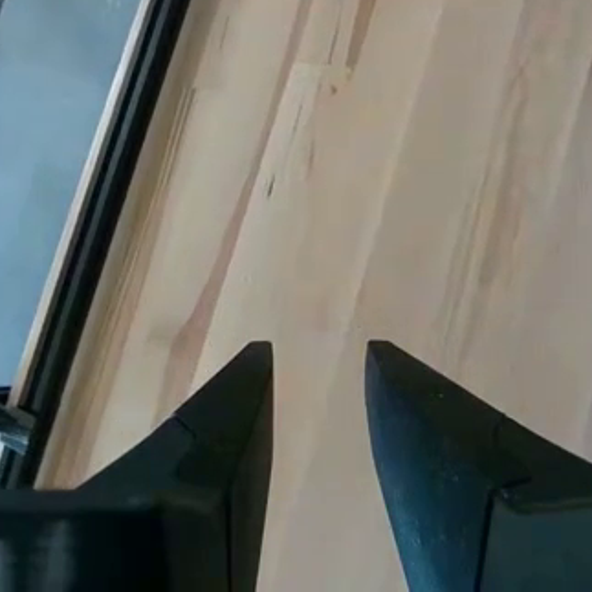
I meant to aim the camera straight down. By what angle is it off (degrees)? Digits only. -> 20
